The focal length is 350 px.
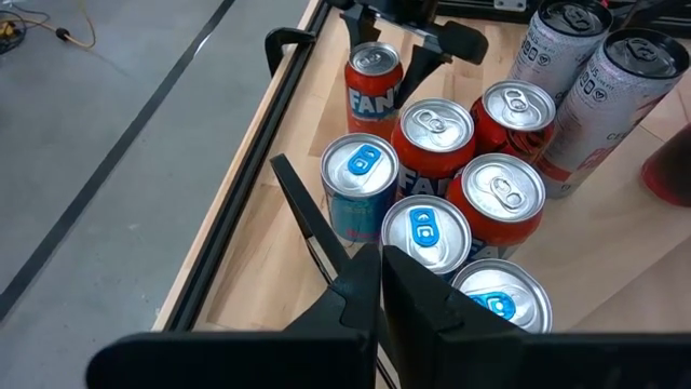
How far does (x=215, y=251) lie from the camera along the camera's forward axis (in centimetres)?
38.2

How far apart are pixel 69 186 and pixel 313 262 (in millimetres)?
1593

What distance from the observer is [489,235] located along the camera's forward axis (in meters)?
0.23

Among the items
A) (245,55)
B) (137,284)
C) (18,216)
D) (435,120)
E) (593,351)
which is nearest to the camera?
(593,351)

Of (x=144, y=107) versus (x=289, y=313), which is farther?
(x=144, y=107)

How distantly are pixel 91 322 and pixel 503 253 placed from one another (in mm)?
1419

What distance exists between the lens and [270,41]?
54.8 cm

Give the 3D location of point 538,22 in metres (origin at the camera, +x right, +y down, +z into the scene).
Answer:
(0.150, -0.139, 0.274)

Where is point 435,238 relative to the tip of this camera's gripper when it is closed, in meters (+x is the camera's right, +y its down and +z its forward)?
(0.040, 0.004, 0.092)

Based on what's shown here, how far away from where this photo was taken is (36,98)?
1.77 m

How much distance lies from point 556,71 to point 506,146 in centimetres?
8.2

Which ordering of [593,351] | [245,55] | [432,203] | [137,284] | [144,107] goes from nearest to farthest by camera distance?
1. [593,351]
2. [432,203]
3. [137,284]
4. [144,107]
5. [245,55]

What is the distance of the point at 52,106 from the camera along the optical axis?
1733mm

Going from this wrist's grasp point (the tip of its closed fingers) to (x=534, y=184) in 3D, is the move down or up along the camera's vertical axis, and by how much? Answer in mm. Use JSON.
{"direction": "up", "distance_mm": 28}

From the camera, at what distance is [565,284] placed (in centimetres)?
31.7

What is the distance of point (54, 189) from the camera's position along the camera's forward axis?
1.47 metres

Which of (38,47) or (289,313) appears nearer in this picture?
(289,313)

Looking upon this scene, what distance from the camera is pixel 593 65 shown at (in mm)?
254

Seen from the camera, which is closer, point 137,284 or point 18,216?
point 137,284

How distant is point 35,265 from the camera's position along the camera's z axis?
51.27 inches

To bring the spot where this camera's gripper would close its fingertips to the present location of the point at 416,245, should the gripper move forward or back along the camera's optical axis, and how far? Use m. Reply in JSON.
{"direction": "forward", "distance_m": 0.091}

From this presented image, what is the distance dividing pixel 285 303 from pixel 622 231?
1.129 feet

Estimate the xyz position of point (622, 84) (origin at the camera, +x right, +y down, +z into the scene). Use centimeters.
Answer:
(19.2, -7.9, 24.2)

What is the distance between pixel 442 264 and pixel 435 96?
1.200ft

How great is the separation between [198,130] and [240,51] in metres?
0.56

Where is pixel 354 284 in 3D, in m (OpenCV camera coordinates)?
(0.001, 0.019, 0.076)

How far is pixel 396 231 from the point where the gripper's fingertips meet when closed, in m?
0.10
